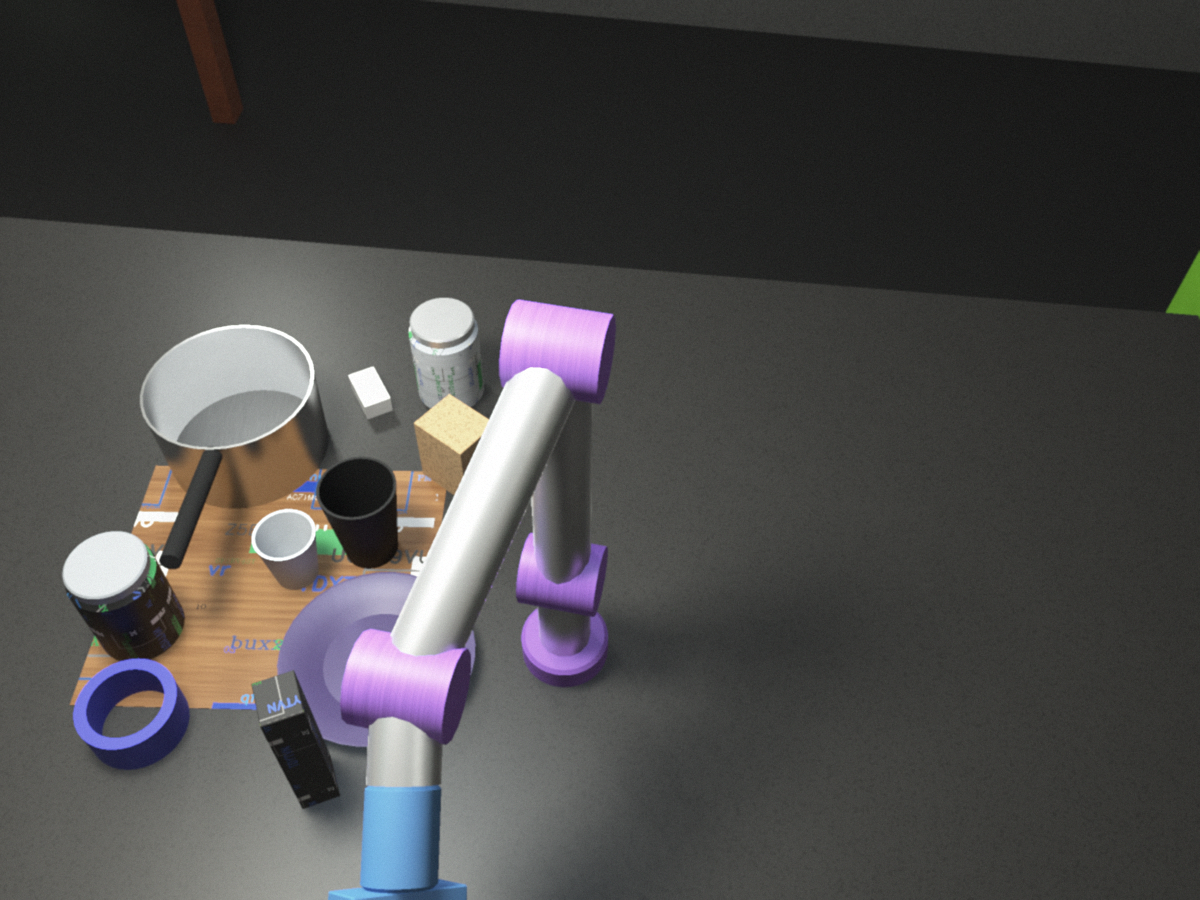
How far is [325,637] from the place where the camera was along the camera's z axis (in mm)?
1199

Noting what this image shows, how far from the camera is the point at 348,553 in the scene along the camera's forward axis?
1.25 m

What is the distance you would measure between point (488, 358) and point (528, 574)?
1.650 ft

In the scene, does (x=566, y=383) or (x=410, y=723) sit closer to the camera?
(x=410, y=723)

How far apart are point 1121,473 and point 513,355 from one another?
90.1 centimetres

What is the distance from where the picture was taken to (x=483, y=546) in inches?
31.77

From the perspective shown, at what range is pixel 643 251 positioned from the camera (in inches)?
109.49

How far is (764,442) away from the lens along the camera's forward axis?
139.3cm

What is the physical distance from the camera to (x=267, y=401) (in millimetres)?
1425

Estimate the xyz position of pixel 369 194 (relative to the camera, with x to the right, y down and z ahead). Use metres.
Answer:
(-0.615, -0.682, 2.921)

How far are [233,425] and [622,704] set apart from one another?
0.62m

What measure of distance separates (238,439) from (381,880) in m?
0.76

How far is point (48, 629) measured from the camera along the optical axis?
1.21 m

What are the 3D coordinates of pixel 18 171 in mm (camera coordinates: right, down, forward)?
(-1579, -756, 2972)

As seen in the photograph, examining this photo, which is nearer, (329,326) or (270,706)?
(270,706)

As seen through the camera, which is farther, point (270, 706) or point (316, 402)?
point (316, 402)

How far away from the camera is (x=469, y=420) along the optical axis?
1.28m
